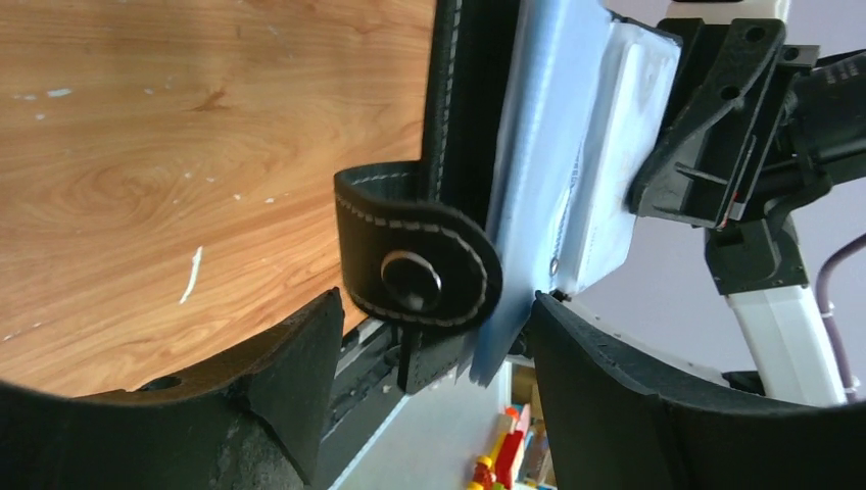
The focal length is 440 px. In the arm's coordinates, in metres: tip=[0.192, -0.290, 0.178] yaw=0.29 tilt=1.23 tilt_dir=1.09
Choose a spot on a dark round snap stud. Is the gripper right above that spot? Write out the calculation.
Dark round snap stud: at (410, 278)
Going straight down, the gripper lands at: (139, 258)
Error right in the image ≈ -0.060 m (measured in the arm's xy plane; from this camera angle, the point appears right of the landing spot)
Error up in the image ≈ 0.021 m (measured in the arm's xy plane; from this camera angle, the point appears below the landing spot)
Image right, in the arm's axes = (cos(yaw), sin(yaw)) = (cos(0.29), sin(0.29)) = (0.958, 0.286)
Image up, in the arm's axes = (-sin(yaw), cos(yaw)) = (-0.286, 0.958)
Move = error right × image right + error up × image up = -0.060 × (0.958, 0.286) + 0.021 × (-0.286, 0.958) = (-0.063, 0.003) m
Target = tip + move = (0.192, -0.290) + (-0.063, 0.003) = (0.129, -0.287) m
Distance to move = √((-0.063)² + 0.003²) = 0.063 m
Lined up (within 0.02 m)? 0.063 ≥ 0.02, so no
